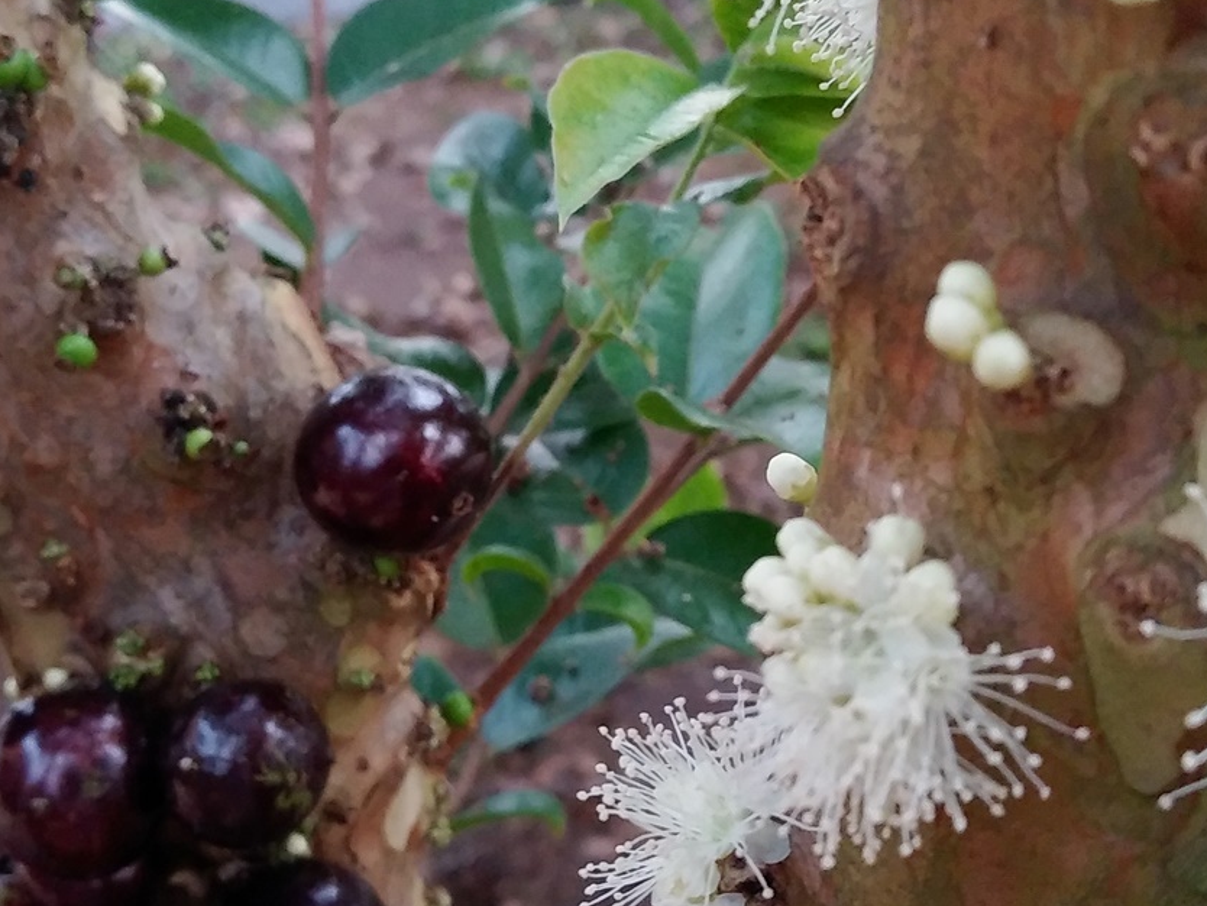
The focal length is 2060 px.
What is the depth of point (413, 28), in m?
0.31
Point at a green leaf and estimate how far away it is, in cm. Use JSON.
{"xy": [421, 31], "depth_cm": 31.3}
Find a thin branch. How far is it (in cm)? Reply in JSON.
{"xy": [627, 524], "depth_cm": 29.8}
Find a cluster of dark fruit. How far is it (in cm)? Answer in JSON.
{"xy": [152, 896], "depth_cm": 26.8}
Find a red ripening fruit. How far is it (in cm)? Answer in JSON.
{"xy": [392, 460], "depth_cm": 23.8}
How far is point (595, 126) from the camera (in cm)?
21.5
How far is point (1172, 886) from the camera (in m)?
0.17
